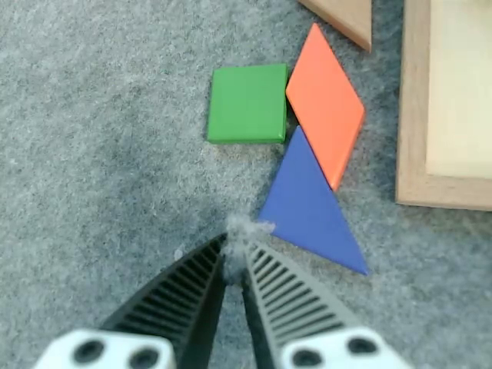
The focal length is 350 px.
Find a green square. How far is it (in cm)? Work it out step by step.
Position in the image: (247, 104)
Opposite edges: (209, 103), (286, 103)
Size in the image = 286 − 209 = 77 px
Physical size ≈ 3.7 cm
Distance = focal length × physical size / size in the image = 350 × 3.7 / 77 = 16.8 cm
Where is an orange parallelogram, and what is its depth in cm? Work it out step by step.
Position in the image: (324, 115)
Opposite edges: (298, 119), (356, 91)
Size in the image = √((356 − 298)² + (119 − 91)²) = 64 px
Physical size ≈ 2.5 cm
Distance = focal length × physical size / size in the image = 350 × 2.5 / 64 = 13.7 cm
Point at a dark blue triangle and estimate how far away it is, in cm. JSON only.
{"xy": [307, 208], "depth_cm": 13.8}
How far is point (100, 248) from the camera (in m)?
0.180
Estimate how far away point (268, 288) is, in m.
0.097
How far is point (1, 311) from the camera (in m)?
0.195
